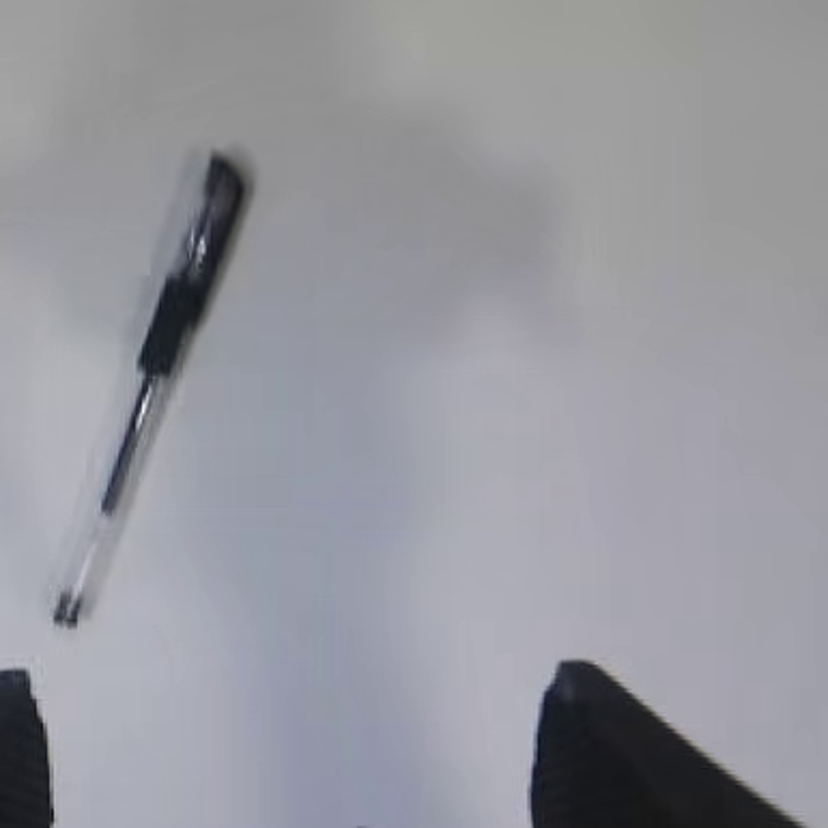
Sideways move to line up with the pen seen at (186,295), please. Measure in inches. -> Left 0.9 in
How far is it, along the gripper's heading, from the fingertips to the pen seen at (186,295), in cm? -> ~19.8 cm
